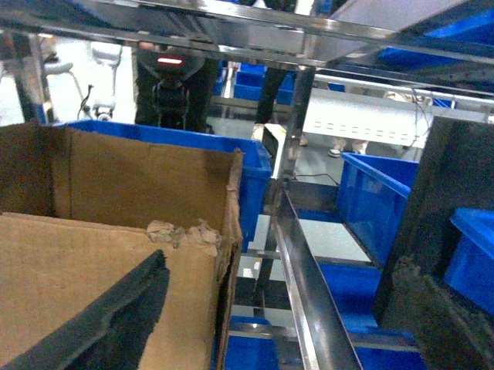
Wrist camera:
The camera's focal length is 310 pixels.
Q1. If the box at (x=78, y=255) were slid sideways to the farther side edge of the photo, which edge would it reach, right or left?
1: right 2: left
A1. 1: right

Q2. A vertical line starts at the photo's centre and slides sideways. To reach a side edge without ever crossing the box at (x=78, y=255), which way should it slide, right or left?
1: right 2: left
A2. 1: right

